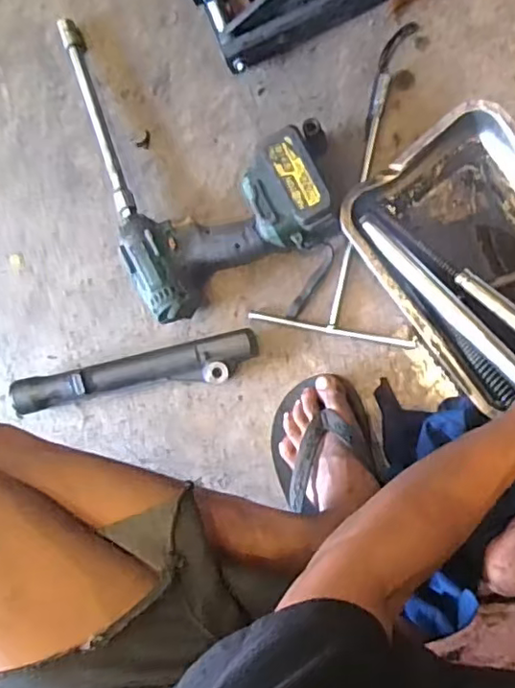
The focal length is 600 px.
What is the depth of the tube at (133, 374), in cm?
70.6
